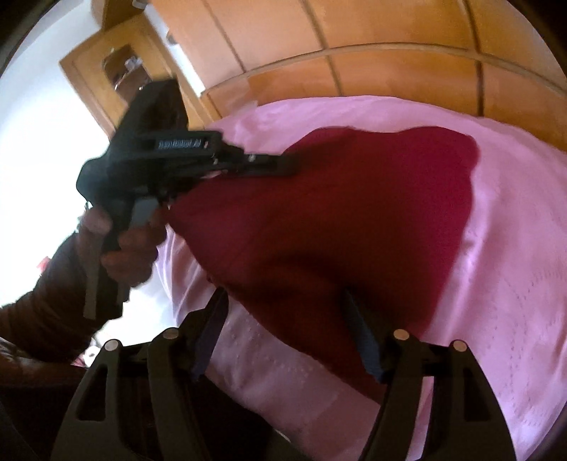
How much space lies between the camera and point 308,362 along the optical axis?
0.177 metres

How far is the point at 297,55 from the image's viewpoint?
0.469 m

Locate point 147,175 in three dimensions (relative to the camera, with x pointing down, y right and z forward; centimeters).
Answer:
(-4.4, -9.2, 12.5)

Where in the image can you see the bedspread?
(513, 248)

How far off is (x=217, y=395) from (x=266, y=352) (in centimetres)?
7.7

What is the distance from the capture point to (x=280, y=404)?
160mm

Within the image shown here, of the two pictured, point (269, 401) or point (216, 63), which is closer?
point (269, 401)

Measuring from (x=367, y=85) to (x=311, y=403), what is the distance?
0.635 m

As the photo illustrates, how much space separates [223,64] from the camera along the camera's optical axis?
66.7cm

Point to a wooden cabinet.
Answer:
(117, 71)

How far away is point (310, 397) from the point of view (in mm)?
155

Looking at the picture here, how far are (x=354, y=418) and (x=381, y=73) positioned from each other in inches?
24.49

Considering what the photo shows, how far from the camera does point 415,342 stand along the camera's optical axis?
6.8 centimetres

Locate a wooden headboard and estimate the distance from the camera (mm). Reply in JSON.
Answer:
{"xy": [389, 71], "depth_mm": 354}

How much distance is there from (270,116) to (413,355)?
623 mm

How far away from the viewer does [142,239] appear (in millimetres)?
158

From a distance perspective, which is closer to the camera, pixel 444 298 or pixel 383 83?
pixel 444 298

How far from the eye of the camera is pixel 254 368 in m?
0.194

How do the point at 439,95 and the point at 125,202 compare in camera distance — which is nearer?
the point at 125,202

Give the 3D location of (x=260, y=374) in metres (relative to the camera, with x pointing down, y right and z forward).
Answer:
(0.132, -0.021, 0.187)
